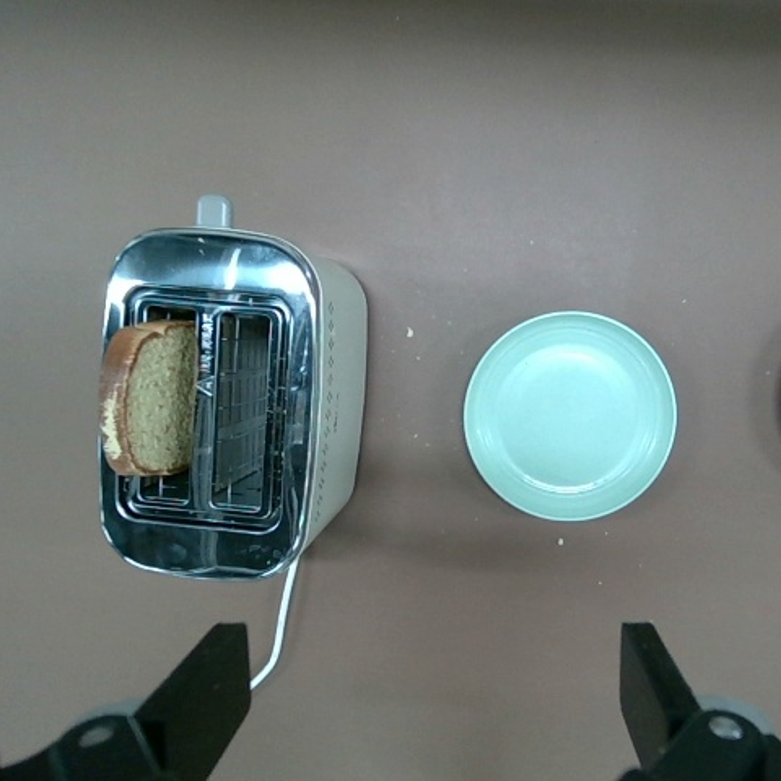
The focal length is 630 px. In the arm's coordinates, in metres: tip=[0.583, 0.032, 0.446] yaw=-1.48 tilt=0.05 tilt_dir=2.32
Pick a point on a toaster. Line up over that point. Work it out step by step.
Toaster: pixel (279, 313)
Going straight down, the gripper lands at: (487, 407)
Error right in the image ≈ -0.134 m
Error up in the image ≈ 0.090 m
Image right, in the arm's axes = (cos(yaw), sin(yaw)) = (cos(-1.48), sin(-1.48)) = (0.091, -0.996)
Image up, in the arm's axes = (-sin(yaw), cos(yaw)) = (0.996, 0.091)
Move = error right × image right + error up × image up = -0.134 × (0.091, -0.996) + 0.090 × (0.996, 0.091) = (0.077, 0.142) m
Goal = tip + move = (0.583, 0.032) + (0.077, 0.142) = (0.660, 0.174) m
Distance to move = √(0.077² + 0.142²) = 0.162 m
Already lined up (within 0.02 m)? 0.162 ≥ 0.02, so no
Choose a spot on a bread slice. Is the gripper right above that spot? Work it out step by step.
Bread slice: pixel (148, 378)
Going straight down, the gripper lands at: (487, 407)
Error right in the image ≈ -0.215 m
Error up in the image ≈ 0.049 m
Image right, in the arm's axes = (cos(yaw), sin(yaw)) = (cos(-1.48), sin(-1.48)) = (0.091, -0.996)
Image up, in the arm's axes = (-sin(yaw), cos(yaw)) = (0.996, 0.091)
Move = error right × image right + error up × image up = -0.215 × (0.091, -0.996) + 0.049 × (0.996, 0.091) = (0.029, 0.219) m
Goal = tip + move = (0.583, 0.032) + (0.029, 0.219) = (0.612, 0.251) m
Distance to move = √(0.029² + 0.219²) = 0.221 m
Lined up (within 0.02 m)? 0.221 ≥ 0.02, so no
